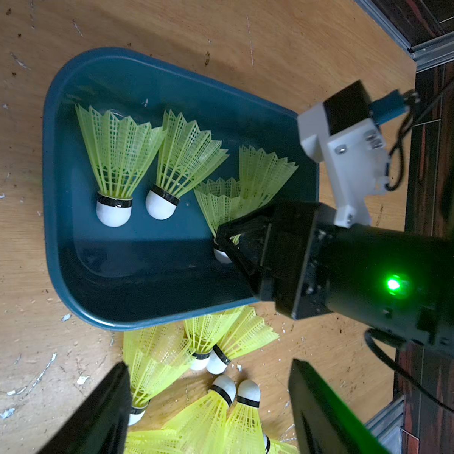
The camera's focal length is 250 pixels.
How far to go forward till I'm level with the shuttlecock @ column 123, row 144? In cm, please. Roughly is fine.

12 cm

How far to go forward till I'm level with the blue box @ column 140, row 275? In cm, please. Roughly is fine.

13 cm

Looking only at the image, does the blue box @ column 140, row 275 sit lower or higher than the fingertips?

higher

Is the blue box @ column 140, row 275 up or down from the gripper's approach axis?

down

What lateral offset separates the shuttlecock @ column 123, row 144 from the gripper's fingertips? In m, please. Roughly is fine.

0.05 m left

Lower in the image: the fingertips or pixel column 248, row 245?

the fingertips

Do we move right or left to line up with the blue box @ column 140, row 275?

left

